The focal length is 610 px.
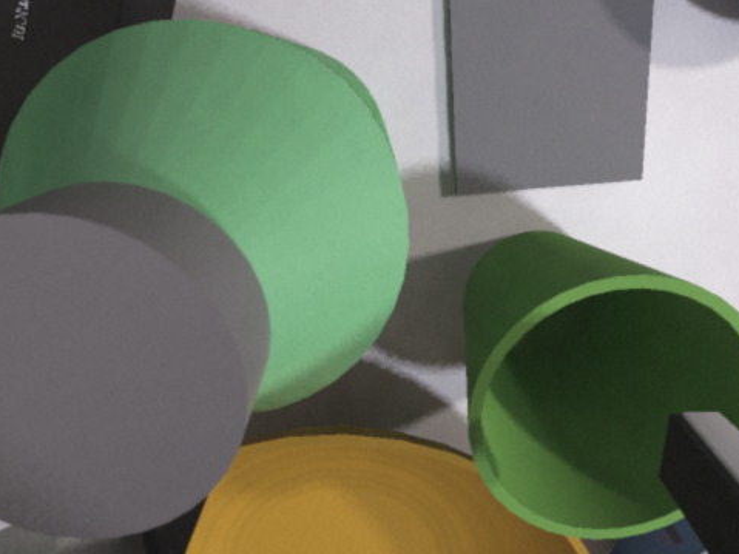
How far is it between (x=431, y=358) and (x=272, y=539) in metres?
0.097

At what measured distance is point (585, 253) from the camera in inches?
6.13

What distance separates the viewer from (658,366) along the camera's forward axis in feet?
0.572

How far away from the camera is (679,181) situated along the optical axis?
0.198 metres

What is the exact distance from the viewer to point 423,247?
0.205 meters

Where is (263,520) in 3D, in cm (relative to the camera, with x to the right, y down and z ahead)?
(-4.1, 9.4, 23.7)

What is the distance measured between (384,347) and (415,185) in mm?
59

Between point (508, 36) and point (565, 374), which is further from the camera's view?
point (565, 374)

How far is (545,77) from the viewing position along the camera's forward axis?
0.184m

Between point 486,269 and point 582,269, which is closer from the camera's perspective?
point 582,269

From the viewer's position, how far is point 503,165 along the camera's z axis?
0.192m

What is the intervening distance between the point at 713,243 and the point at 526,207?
0.216 ft

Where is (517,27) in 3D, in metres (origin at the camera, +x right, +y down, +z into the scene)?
(0.044, -0.074, 0.179)

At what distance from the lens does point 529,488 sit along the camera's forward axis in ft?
0.510

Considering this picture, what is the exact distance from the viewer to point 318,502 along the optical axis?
23.4 cm

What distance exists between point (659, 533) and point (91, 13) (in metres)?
0.249

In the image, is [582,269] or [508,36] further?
[508,36]
